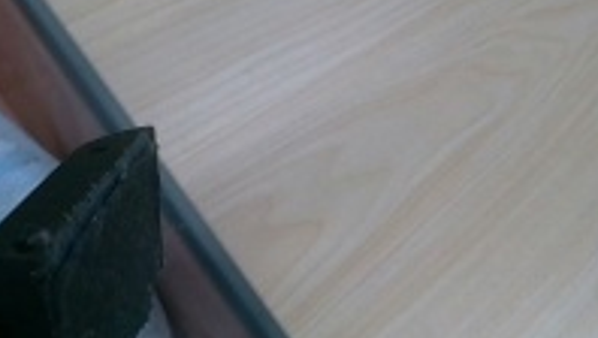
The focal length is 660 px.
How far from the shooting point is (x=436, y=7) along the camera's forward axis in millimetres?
342

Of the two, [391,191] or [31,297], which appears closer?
[31,297]

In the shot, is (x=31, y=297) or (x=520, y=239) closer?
(x=31, y=297)

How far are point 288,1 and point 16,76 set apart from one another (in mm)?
143

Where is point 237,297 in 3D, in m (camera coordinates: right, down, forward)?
(-0.015, 0.032, 0.168)

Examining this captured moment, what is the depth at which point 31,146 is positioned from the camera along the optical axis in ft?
0.67

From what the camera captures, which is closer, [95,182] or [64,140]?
[95,182]

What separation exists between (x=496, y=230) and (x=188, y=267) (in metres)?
0.17

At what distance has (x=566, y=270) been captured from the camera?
11.65 inches

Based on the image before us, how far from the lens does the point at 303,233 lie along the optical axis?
27.2 cm

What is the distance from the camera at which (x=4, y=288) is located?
6.7cm

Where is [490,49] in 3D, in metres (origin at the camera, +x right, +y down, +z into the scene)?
(0.102, -0.063, 0.339)

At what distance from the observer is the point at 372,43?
1.053 ft

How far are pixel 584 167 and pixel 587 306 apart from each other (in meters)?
0.07

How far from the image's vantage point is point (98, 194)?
0.08 meters

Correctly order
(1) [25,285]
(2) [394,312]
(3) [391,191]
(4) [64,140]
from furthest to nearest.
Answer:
1. (3) [391,191]
2. (2) [394,312]
3. (4) [64,140]
4. (1) [25,285]

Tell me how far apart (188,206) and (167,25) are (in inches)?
5.90

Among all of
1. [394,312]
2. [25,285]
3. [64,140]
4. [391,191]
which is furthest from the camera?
[391,191]

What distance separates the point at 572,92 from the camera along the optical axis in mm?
341

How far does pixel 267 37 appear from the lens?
30.7 cm

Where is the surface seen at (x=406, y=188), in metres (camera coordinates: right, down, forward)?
(0.048, 0.009, 0.293)

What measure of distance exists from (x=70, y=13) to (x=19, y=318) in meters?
0.25

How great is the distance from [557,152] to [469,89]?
0.177ft
